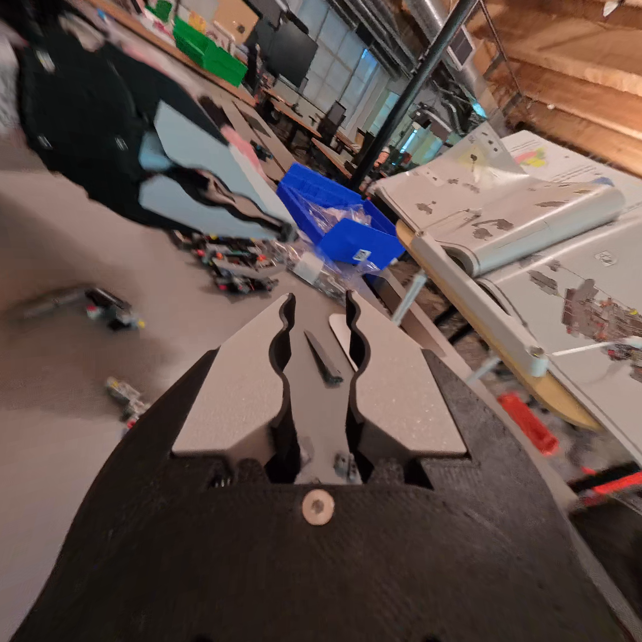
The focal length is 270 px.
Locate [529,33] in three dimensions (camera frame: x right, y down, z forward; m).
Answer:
(3.059, -4.219, 3.958)

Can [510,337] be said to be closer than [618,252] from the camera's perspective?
Yes

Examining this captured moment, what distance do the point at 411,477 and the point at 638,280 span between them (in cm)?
36.2

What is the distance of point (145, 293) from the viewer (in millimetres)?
279

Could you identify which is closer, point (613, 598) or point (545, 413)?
point (613, 598)

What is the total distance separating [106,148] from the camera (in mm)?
162

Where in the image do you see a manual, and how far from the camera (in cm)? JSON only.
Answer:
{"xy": [521, 222], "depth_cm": 30.8}

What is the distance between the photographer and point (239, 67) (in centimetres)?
141.5

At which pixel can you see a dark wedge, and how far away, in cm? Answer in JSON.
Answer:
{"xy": [321, 357], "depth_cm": 34.1}

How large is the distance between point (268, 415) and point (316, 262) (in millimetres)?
430

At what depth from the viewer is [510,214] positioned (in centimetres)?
33.0

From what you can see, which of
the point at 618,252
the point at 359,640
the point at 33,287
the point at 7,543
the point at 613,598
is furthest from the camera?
the point at 613,598

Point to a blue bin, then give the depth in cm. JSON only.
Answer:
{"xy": [361, 239], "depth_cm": 58.7}

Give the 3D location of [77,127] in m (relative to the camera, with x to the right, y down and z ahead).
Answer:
(-0.141, -0.112, 0.156)

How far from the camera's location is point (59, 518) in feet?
0.485

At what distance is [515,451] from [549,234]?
13.34 inches

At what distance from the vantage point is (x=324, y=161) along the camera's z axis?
9.946 ft

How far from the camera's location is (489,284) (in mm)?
287

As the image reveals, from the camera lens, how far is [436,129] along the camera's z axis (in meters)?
2.033

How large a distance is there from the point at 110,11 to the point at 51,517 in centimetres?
177.4
